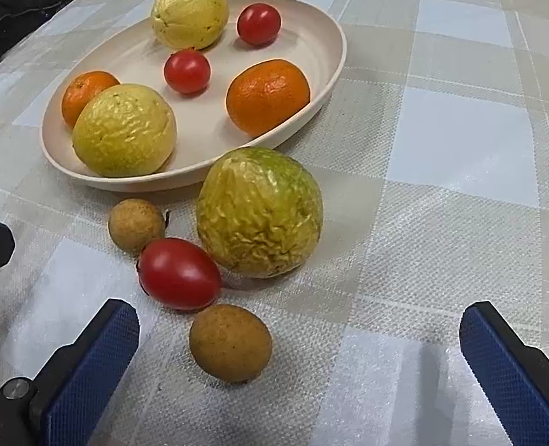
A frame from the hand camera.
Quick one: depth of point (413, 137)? Looks like 19.2 cm.
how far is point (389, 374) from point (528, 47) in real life approx 26.1 cm
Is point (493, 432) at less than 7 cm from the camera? no
